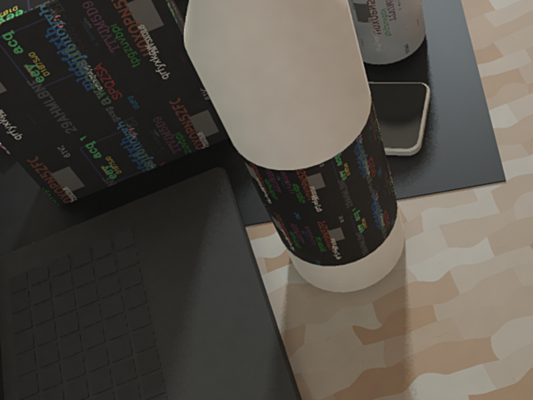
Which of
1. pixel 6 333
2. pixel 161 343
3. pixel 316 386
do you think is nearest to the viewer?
pixel 316 386

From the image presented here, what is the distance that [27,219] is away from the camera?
0.686 metres

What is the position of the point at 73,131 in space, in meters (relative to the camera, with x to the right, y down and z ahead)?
(-0.155, -0.055, 0.619)

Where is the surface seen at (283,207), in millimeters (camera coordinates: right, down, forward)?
(11, 5, 478)

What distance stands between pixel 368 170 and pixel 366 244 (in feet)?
0.226

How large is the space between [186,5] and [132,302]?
345 mm

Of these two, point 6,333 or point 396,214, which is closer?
point 396,214

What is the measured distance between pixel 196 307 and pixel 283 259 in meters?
0.076

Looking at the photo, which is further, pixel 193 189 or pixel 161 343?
pixel 193 189

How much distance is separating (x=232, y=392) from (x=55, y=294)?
179 millimetres

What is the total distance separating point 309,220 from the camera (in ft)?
1.580

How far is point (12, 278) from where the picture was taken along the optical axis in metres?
0.636

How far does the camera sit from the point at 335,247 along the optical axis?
0.507 meters

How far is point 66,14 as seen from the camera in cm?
53.4

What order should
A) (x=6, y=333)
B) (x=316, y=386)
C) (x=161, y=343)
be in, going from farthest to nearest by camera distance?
(x=6, y=333), (x=161, y=343), (x=316, y=386)

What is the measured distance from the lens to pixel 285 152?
0.424m

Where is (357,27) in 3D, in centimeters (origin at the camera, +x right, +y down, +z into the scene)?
(7.6, -14.3, 63.8)

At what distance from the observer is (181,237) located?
2.011ft

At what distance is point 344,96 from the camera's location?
409mm

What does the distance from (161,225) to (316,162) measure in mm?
227

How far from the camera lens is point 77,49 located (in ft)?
1.835

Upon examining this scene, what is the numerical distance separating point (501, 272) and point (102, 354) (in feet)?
0.969

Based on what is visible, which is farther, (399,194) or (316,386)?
(399,194)
